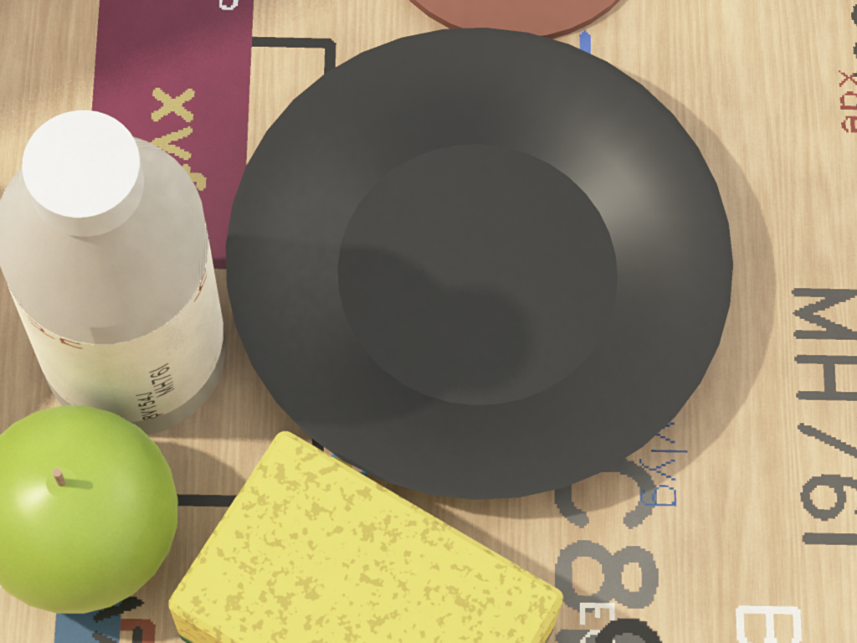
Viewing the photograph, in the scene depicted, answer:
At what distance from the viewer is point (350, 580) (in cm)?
66.1

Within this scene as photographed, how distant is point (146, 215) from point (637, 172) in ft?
0.63

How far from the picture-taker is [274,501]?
0.67 m

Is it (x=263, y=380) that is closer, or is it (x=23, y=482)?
(x=23, y=482)

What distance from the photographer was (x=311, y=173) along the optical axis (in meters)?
0.74

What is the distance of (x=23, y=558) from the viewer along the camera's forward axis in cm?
65.4

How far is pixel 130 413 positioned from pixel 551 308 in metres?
0.14

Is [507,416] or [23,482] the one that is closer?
[23,482]

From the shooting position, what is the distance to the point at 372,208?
2.431 feet

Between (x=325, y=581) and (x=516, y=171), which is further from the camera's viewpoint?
(x=516, y=171)

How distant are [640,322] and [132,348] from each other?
169mm

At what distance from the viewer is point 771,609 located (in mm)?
703

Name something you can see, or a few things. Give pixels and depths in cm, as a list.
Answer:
- sponge [349, 567]: 66.2 cm
- plate [479, 263]: 73.5 cm

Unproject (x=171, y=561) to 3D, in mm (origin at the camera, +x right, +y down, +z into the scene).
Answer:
(-78, 73, 703)

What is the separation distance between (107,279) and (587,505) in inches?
7.08

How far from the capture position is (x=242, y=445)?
0.72m

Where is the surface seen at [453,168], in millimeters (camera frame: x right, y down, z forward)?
(8, -49, 746)

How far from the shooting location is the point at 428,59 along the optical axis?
0.75 m
